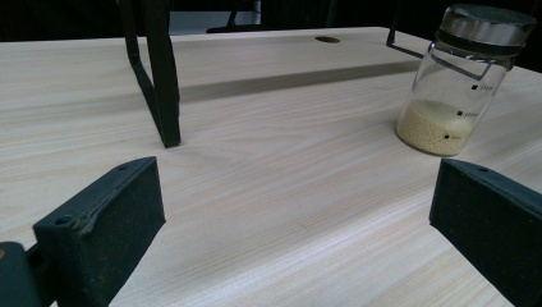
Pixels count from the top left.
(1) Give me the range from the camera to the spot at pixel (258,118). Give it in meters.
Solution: 0.265
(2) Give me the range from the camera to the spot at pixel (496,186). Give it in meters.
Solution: 0.062
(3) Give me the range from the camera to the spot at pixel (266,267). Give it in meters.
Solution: 0.141
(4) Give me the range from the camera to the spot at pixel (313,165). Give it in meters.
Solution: 0.212
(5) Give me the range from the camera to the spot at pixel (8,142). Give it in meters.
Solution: 0.205
